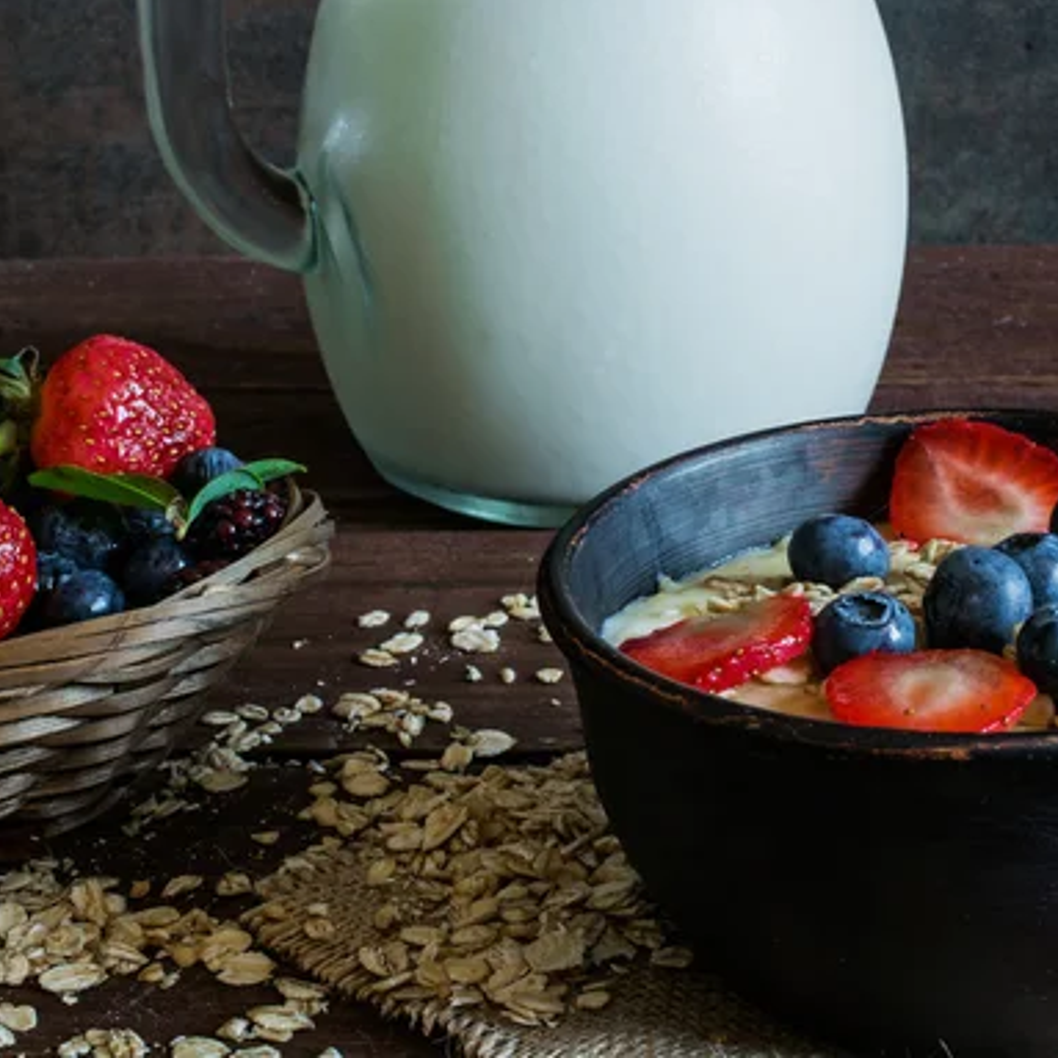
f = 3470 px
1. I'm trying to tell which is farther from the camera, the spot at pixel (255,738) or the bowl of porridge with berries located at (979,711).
The spot at pixel (255,738).
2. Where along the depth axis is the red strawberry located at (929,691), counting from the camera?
0.530 meters.
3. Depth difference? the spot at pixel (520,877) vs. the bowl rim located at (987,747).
0.110 meters.
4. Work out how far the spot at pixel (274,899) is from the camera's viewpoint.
0.590 meters.
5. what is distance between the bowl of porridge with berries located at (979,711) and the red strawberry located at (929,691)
0.008 meters.
